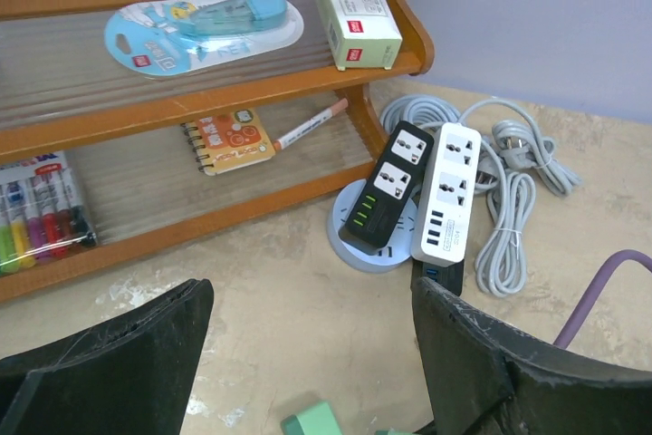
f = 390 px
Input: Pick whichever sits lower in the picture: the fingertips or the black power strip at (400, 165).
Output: the fingertips
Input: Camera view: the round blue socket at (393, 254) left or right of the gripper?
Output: right
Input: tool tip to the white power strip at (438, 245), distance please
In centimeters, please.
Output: 28.4
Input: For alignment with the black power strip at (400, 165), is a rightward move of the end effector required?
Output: yes
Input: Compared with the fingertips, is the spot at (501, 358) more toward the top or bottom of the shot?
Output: bottom
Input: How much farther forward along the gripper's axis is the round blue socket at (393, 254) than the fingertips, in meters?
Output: 0.184
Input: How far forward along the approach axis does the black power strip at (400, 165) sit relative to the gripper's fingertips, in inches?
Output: 10.2
